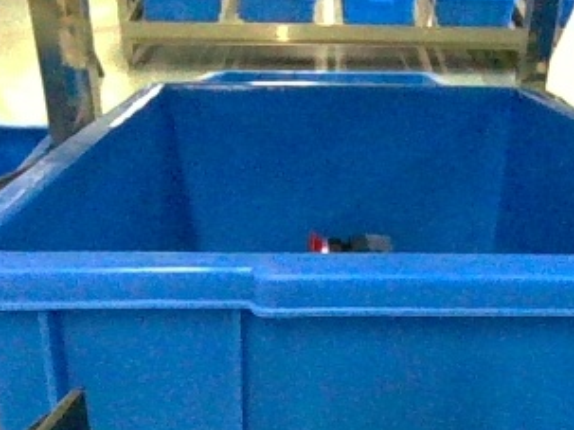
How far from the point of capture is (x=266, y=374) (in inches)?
10.83

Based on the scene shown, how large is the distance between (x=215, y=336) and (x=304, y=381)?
0.121ft

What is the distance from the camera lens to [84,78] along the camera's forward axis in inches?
43.49

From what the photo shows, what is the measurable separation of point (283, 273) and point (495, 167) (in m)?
0.513

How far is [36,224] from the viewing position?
13.41 inches

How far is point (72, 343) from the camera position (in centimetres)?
27.2

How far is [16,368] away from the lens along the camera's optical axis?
272 mm

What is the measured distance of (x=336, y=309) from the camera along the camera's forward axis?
253 millimetres

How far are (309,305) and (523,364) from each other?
85mm

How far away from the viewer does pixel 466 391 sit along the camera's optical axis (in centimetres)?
27.7

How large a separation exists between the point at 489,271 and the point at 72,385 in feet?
0.503

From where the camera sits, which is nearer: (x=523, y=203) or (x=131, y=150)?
(x=131, y=150)

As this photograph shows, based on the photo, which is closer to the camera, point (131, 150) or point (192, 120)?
point (131, 150)

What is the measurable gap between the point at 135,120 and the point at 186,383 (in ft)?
1.024

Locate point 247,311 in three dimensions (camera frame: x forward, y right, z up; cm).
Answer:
(26.5, -1.3, -3.4)

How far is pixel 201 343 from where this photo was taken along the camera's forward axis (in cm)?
27.1

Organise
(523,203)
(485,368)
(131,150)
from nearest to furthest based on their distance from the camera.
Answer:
(485,368)
(131,150)
(523,203)

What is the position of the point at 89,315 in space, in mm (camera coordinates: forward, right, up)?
(267, -67, -35)

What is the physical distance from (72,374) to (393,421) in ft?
0.388

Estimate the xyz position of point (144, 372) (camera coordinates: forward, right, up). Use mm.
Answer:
(276, -50, -57)

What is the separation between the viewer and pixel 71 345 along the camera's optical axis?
27.2 centimetres

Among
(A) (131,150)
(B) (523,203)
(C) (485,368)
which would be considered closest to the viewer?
(C) (485,368)
